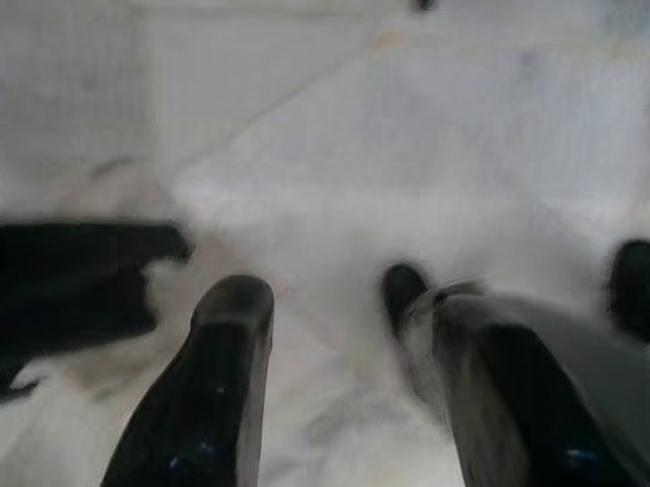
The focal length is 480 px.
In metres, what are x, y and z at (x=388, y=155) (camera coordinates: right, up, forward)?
(0.086, 0.119, 0.653)

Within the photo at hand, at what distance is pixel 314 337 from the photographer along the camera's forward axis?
66.0 cm

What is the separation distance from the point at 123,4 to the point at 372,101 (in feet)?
1.227

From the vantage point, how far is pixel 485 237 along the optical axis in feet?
2.130

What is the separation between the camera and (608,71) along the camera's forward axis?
25.13 inches

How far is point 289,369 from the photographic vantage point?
0.655m

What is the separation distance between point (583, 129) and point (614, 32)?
12.9 centimetres

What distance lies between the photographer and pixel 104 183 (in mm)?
676

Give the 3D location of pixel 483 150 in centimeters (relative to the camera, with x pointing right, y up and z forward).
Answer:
(21.0, 12.4, 64.7)

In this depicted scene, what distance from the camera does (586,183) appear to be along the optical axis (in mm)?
641

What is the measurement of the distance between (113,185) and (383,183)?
1.244 ft

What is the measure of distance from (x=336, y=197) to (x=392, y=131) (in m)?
0.115

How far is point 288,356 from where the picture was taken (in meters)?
0.656

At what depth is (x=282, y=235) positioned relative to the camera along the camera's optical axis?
0.662 metres

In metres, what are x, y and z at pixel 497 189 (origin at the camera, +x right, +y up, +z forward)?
(0.229, 0.072, 0.647)

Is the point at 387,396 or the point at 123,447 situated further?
the point at 387,396

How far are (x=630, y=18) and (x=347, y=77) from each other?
370mm

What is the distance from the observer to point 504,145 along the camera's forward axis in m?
0.645

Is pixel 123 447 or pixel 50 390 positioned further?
pixel 50 390

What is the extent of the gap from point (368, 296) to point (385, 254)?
62mm
